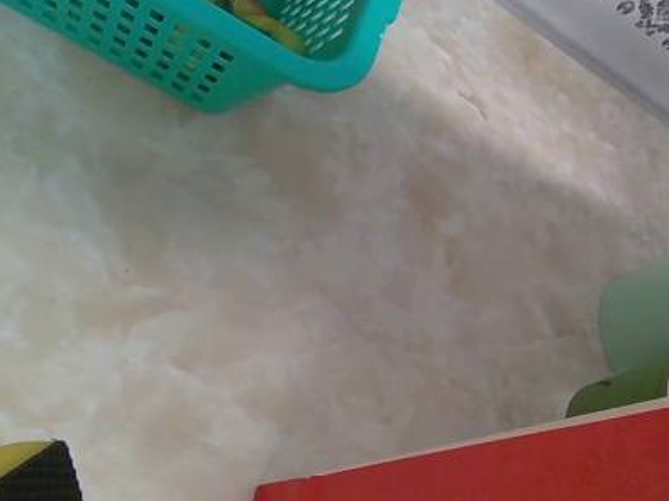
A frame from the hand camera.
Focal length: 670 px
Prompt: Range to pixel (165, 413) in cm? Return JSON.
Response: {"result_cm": 30.4}

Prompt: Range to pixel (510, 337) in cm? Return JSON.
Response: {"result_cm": 41.7}

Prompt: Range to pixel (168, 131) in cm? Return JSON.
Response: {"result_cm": 35.0}

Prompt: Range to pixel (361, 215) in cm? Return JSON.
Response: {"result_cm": 39.2}

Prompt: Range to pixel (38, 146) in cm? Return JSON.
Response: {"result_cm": 31.7}

